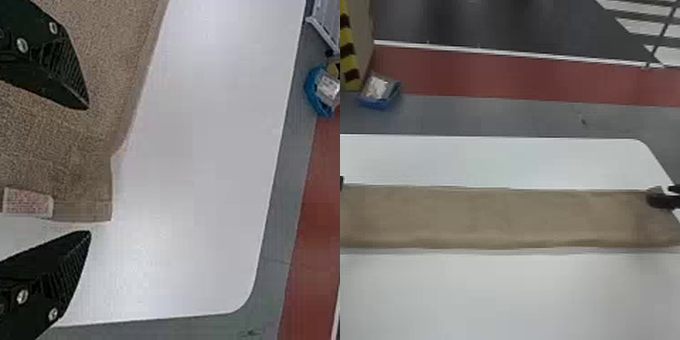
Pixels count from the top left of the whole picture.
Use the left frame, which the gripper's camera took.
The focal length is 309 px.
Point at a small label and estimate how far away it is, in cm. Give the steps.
Location: (27, 203)
Opposite edges: (3, 199), (53, 206)
Span in the image = √((53 − 3)² + (206 − 199)²) = 50 px
Physical span ≈ 3.2 cm
Distance from the camera = focal length × physical span ÷ span in the image = 309 × 3.2 ÷ 50 = 19.8 cm
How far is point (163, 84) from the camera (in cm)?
30.0
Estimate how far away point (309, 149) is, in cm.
208.6
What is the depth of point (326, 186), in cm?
228.0
